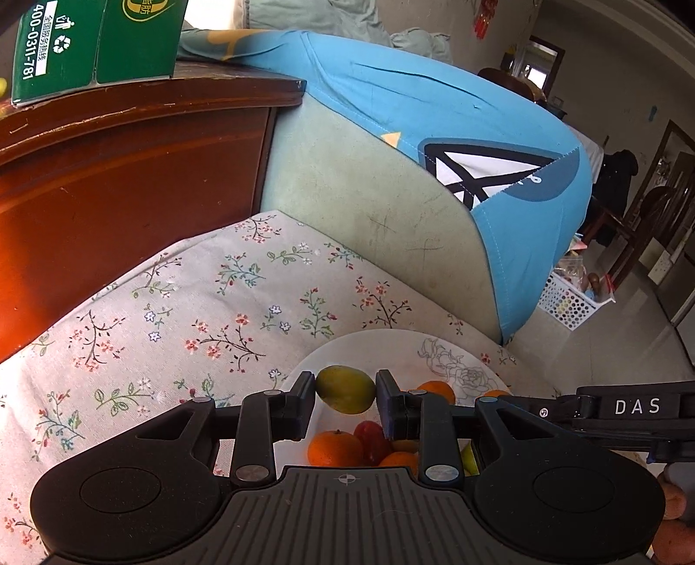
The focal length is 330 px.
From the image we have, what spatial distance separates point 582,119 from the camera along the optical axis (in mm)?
2918

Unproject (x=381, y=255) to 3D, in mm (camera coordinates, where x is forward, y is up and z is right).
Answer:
(330, 46, 33)

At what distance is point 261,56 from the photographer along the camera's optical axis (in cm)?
28.6

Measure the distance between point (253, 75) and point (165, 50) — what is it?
0.369ft

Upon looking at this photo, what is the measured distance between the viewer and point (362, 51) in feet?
0.79

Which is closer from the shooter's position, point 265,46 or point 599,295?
point 265,46

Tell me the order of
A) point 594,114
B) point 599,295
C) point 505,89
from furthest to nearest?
1. point 594,114
2. point 599,295
3. point 505,89

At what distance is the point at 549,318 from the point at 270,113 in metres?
1.19

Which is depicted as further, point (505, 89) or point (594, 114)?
point (594, 114)

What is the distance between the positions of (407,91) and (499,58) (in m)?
2.65

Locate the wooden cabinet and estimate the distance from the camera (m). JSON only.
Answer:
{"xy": [130, 183], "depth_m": 0.200}

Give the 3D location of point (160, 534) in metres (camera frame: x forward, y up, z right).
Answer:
(0.038, -0.040, -0.032)

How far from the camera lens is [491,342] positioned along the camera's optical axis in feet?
0.97

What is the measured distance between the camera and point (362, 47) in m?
0.24

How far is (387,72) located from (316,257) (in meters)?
0.19

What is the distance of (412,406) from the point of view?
0.10 meters

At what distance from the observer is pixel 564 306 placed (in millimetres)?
1006

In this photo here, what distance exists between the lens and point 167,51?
137mm
